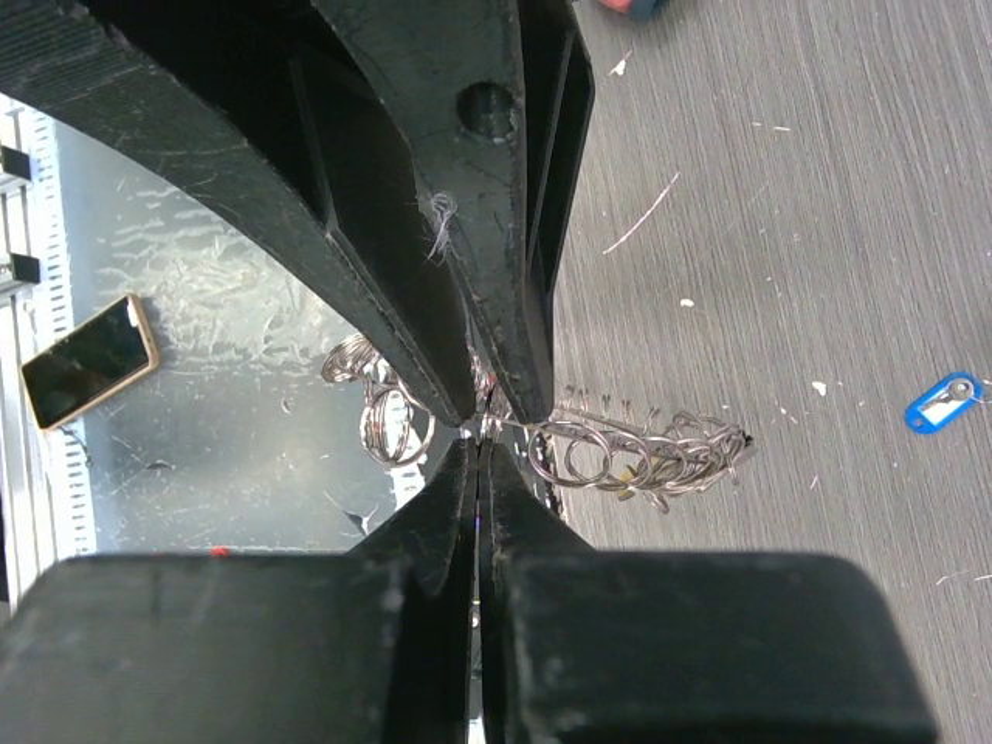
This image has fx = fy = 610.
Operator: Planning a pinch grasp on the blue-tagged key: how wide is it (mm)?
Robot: Just about 23 millimeters.
